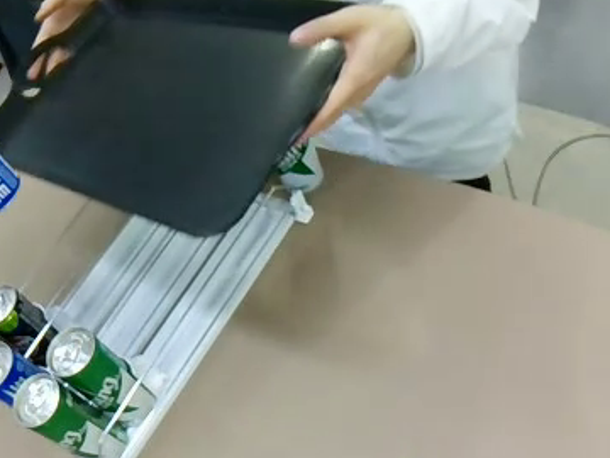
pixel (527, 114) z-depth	193.0 cm
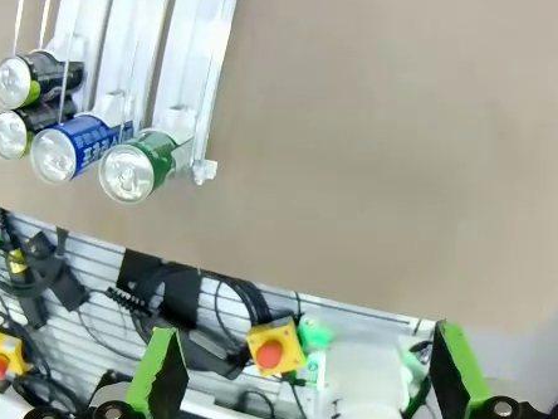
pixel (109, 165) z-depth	37.3 cm
